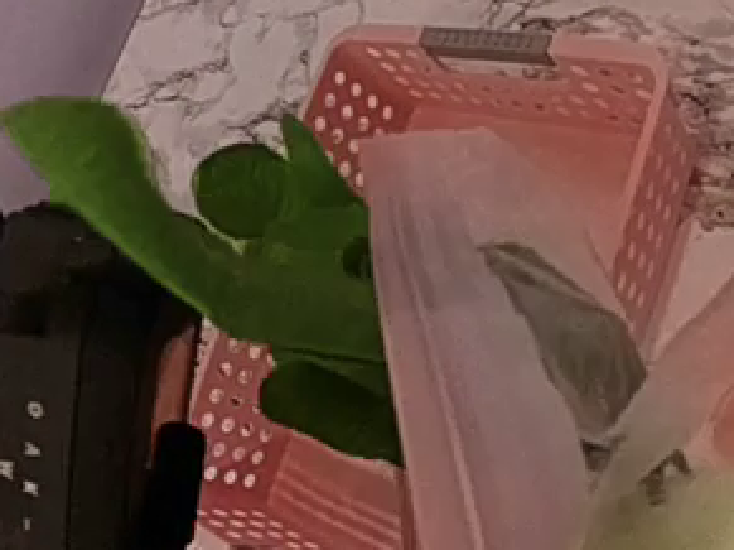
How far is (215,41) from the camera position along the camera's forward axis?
69.5 cm

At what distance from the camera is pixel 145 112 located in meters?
0.727

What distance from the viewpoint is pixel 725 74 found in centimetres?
42.9

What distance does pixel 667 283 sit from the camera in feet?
1.353

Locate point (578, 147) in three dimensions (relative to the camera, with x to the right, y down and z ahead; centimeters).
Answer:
(11.6, -7.0, 46.6)

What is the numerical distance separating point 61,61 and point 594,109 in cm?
59.7

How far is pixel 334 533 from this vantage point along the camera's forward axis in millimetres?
477

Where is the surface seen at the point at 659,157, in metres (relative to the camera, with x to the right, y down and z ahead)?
(0.131, -0.052, 0.373)

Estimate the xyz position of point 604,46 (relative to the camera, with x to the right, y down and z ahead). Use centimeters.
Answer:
(10.8, -10.5, 38.0)

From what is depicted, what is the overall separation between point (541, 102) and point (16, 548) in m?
0.407

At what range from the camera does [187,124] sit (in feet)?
2.244

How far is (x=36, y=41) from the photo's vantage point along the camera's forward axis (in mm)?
805

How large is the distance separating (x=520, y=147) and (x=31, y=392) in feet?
1.394

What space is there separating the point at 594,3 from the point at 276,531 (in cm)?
36.3

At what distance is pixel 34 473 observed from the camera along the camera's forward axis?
3.67 inches

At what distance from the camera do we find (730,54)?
0.430 metres
